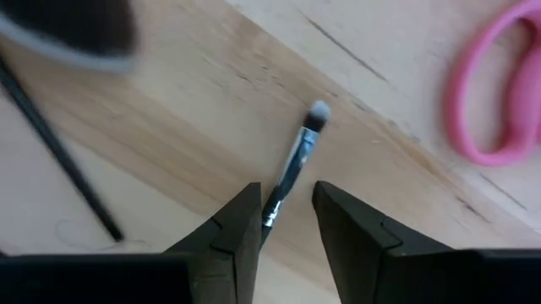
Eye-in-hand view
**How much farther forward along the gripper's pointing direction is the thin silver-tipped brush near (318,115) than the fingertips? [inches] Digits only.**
0.6

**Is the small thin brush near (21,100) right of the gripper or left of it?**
left

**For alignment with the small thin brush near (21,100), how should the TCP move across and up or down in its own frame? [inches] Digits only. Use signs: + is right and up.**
[-4.1, 1.5]

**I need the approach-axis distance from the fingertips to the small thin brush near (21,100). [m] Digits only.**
0.009

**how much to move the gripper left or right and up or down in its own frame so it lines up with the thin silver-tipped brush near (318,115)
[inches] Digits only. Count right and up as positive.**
[0.4, 1.2]

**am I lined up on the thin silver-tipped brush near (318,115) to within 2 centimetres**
no

